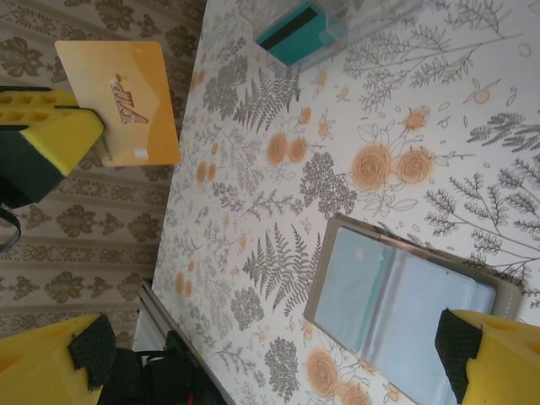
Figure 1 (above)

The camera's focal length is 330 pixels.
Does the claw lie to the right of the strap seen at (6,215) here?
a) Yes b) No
a

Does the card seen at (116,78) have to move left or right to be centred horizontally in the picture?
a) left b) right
b

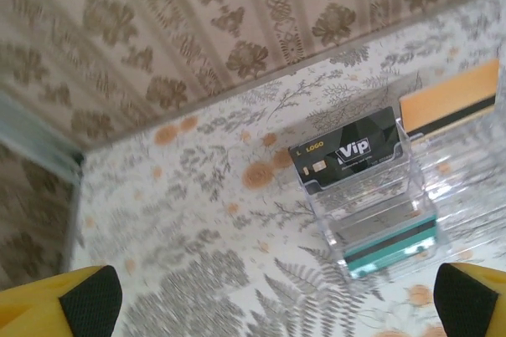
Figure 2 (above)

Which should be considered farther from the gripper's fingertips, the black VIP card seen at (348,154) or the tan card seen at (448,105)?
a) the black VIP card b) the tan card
b

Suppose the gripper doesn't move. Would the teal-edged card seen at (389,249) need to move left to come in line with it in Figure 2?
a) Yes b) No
a

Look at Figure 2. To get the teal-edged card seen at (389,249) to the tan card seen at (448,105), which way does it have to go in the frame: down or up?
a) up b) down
a

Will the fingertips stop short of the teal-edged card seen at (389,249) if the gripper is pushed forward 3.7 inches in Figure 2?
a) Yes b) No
a

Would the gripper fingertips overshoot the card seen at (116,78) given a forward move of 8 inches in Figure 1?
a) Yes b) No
a

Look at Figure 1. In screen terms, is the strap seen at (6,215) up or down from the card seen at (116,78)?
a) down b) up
a

